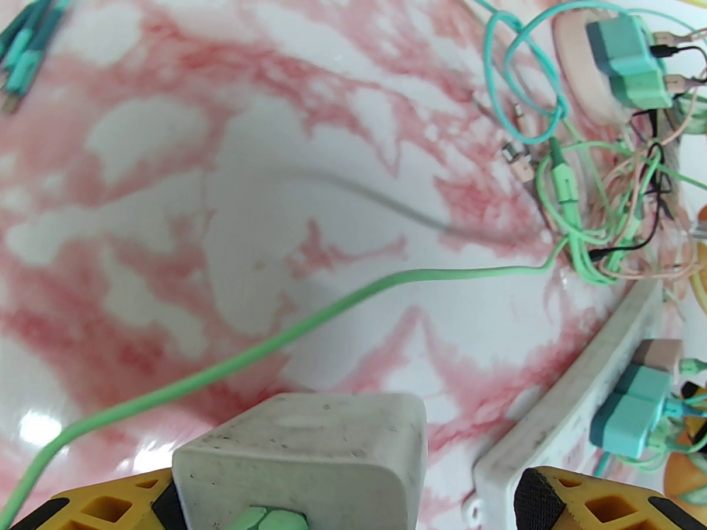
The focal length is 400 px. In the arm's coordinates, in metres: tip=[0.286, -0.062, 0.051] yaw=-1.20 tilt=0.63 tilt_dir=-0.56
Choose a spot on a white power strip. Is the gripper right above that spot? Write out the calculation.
White power strip: pixel (557, 422)
Going straight down, the gripper lands at: (333, 482)
Offset right in the image ≈ 0.167 m
Offset up in the image ≈ -0.039 m, after correcting for the viewing angle (in raw pixels, the point is above the landing spot)
Image right, in the arm's axes = (cos(yaw), sin(yaw)) = (cos(-1.20), sin(-1.20)) = (0.362, -0.932)
Image up, in the arm's axes = (-sin(yaw), cos(yaw)) = (0.932, 0.362)
Move = offset right × image right + offset up × image up = 0.167 × (0.362, -0.932) + (-0.039) × (0.932, 0.362) = (0.024, -0.170) m
Target = tip + move = (0.286, -0.062) + (0.024, -0.170) = (0.310, -0.232) m
Distance to move = √(0.024² + (-0.170)²) = 0.172 m
Lined up (within 0.02 m)? 0.172 ≥ 0.02, so no
